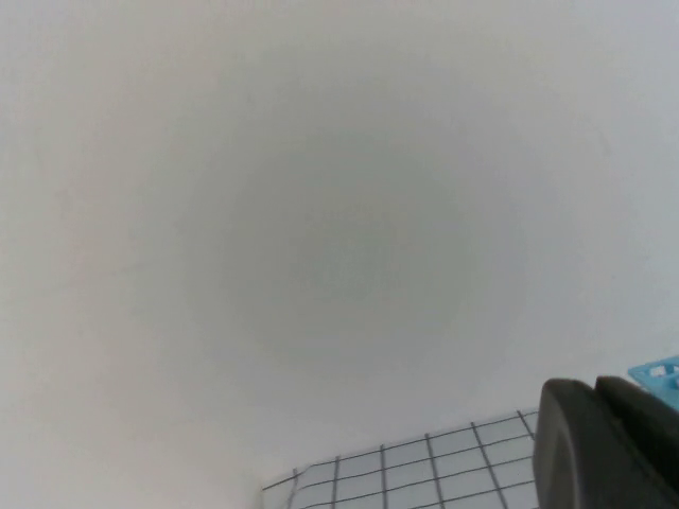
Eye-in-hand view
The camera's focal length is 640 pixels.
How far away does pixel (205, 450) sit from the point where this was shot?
0.725 meters.

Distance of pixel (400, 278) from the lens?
0.678 meters.

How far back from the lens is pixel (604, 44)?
0.618 meters.

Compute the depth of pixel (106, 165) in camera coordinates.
0.642 meters.

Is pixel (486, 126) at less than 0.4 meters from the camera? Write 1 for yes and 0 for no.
0

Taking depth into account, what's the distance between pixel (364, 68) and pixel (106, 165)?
0.271 meters.

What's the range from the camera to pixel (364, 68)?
0.622 meters.

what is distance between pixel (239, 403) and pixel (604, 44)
0.521 meters.

